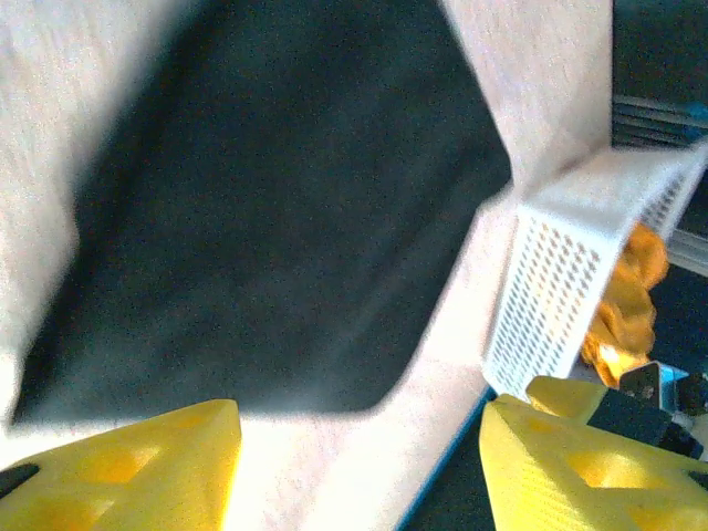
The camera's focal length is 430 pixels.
1. Range to the point at (199, 212)? Use a full sentence.
The point at (199, 212) lies at roughly 18.7 cm from the camera.
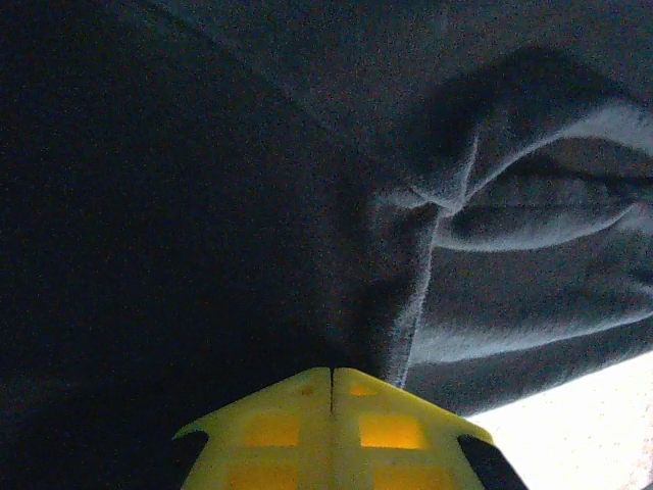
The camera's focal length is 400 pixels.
2. Range to the point at (117, 405)? Use a full sentence.
The point at (117, 405) lies at roughly 9.2 cm from the camera.
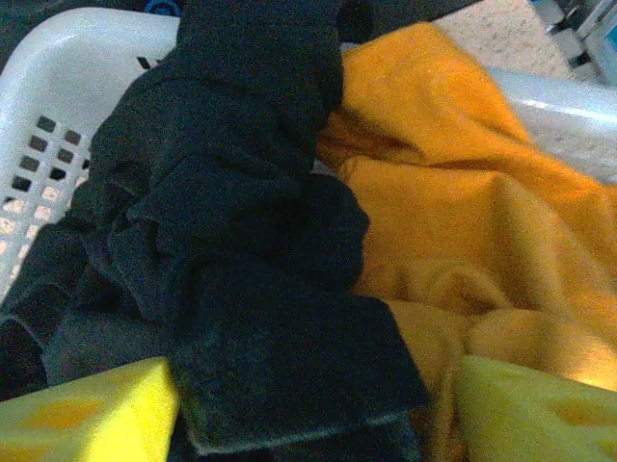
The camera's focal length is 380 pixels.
3. Range to the point at (289, 420)? Use a full sentence.
The point at (289, 420) lies at roughly 7.5 cm from the camera.
